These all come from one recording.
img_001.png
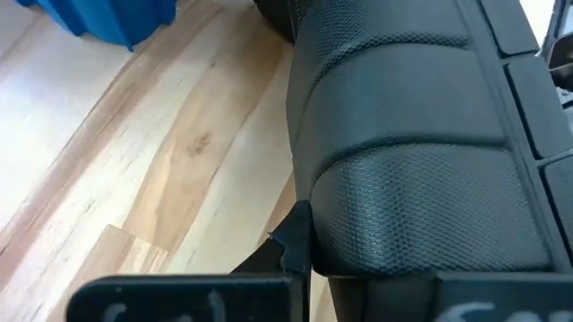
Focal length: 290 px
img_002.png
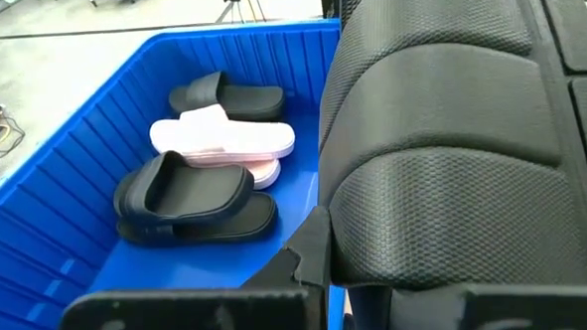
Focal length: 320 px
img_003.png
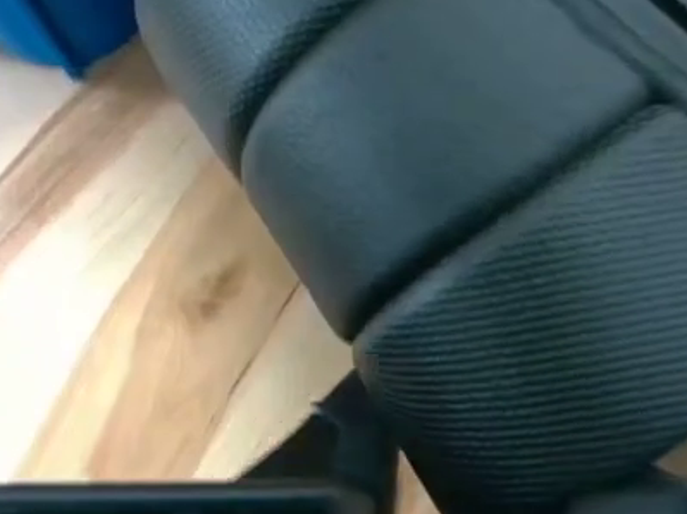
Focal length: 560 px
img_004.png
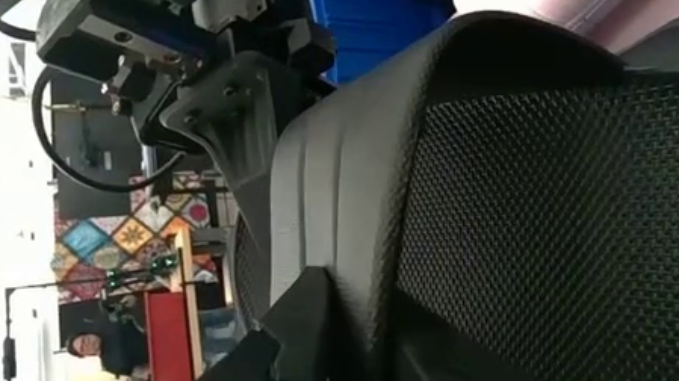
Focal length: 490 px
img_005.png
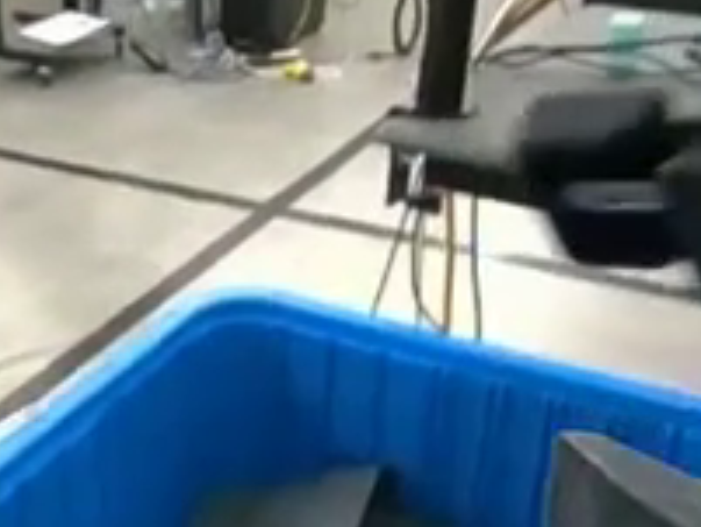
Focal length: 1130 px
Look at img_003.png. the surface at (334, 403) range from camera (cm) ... 7.8
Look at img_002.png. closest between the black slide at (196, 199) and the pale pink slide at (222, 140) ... black slide
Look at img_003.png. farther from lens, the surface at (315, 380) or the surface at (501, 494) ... surface at (315, 380)
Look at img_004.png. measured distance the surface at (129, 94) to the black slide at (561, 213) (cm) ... 18.1
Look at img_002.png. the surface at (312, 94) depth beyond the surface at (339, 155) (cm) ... 54.5
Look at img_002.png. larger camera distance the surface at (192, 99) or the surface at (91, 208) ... surface at (192, 99)
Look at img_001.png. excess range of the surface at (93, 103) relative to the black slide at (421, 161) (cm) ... 11.3
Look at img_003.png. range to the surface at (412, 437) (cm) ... 6.3
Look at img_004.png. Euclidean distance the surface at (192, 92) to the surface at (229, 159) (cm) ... 2.8
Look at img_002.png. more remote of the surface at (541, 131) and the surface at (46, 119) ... surface at (46, 119)
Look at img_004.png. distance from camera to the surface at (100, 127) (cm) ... 289.4
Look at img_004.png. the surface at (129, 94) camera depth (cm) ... 21.6
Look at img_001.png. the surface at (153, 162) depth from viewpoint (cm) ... 18.3
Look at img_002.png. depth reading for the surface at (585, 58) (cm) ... 8.3
